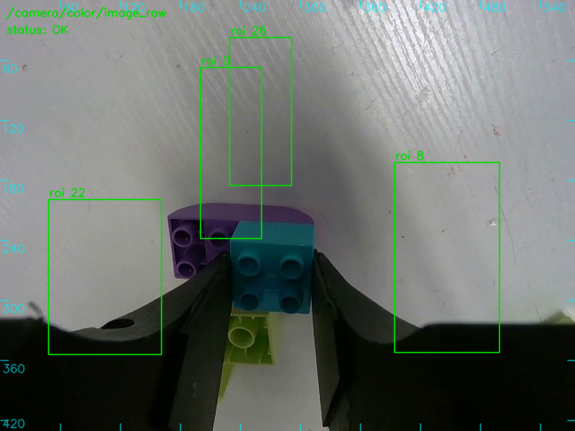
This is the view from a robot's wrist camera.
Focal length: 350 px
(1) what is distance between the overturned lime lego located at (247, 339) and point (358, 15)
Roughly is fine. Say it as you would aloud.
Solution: six inches
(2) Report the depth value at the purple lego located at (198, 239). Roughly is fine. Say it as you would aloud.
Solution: six inches
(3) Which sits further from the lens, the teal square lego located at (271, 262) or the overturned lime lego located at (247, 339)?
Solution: the overturned lime lego
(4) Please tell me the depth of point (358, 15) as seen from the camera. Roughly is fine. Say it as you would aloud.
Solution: five inches
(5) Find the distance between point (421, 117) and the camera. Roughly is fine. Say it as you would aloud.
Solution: six inches
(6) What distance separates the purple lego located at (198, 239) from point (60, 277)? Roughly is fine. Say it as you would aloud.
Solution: four inches
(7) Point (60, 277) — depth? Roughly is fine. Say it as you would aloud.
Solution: eight inches
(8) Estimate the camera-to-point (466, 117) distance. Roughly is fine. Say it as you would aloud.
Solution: five inches
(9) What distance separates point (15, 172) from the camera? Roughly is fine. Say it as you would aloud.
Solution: seven inches
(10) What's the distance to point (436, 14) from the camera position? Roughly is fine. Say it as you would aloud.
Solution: five inches
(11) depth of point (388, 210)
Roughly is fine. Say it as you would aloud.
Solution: six inches
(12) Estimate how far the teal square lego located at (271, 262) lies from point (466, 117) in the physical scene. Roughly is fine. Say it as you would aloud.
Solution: four inches
